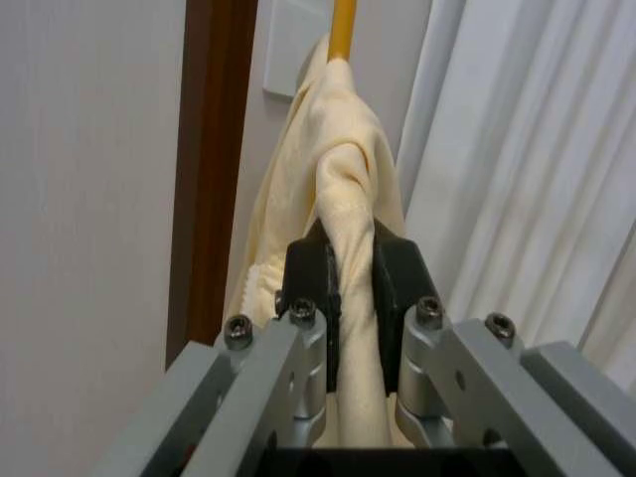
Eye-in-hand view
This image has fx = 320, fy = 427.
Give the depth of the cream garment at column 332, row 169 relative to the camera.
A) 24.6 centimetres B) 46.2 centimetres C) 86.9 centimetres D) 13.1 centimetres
D
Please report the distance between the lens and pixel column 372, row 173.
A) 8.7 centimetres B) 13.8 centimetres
B
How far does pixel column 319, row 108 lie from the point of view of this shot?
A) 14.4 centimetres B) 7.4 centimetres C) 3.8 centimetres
A
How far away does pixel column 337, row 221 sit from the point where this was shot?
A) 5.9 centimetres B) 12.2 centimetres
B
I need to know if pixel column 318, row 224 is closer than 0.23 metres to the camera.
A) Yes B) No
A
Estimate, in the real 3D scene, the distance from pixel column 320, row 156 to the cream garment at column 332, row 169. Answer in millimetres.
10 millimetres.
